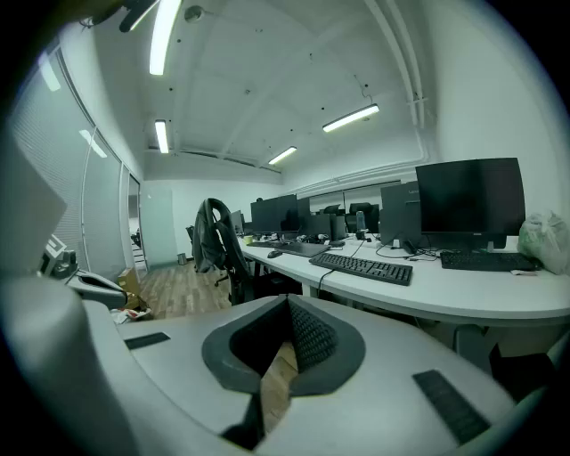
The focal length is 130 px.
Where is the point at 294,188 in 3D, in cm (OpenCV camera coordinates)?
(27.9, -146.2, 485.7)

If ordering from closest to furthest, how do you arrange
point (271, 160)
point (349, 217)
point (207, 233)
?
point (207, 233)
point (349, 217)
point (271, 160)

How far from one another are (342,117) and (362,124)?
112.6 cm

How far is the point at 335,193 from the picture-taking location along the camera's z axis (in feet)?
13.191

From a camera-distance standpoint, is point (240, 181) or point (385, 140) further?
point (240, 181)

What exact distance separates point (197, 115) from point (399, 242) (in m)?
3.898

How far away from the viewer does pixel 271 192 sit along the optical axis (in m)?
4.943

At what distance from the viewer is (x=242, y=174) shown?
4247 millimetres

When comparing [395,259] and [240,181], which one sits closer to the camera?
[395,259]

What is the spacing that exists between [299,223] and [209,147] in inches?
155.37

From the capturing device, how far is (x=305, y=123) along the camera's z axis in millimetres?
2848

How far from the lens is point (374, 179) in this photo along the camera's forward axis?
2963 millimetres

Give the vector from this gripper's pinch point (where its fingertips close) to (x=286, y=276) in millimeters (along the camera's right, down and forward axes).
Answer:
(4, 254, 713)

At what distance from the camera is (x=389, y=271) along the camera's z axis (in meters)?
0.411

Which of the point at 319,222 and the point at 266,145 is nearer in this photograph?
the point at 319,222

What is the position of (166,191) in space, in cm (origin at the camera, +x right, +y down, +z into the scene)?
(-322.6, -98.6, 282.2)

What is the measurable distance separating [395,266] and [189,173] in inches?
180.32

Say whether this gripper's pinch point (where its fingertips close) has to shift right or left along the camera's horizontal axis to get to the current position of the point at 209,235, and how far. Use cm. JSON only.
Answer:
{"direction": "left", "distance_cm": 45.6}

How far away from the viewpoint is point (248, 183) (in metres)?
4.367

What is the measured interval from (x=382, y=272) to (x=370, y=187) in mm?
3636

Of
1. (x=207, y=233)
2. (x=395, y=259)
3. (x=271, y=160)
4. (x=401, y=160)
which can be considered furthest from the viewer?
(x=271, y=160)

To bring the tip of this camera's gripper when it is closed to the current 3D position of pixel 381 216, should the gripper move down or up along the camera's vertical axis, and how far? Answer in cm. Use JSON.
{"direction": "up", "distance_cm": 12.5}

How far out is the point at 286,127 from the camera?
300.2 centimetres

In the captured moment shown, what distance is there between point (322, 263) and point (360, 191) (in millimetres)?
3647

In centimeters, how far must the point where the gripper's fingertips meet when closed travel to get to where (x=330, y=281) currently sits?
41.7

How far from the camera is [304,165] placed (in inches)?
168.59

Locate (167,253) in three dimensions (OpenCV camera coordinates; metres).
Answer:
(-3.143, 0.676, 2.848)
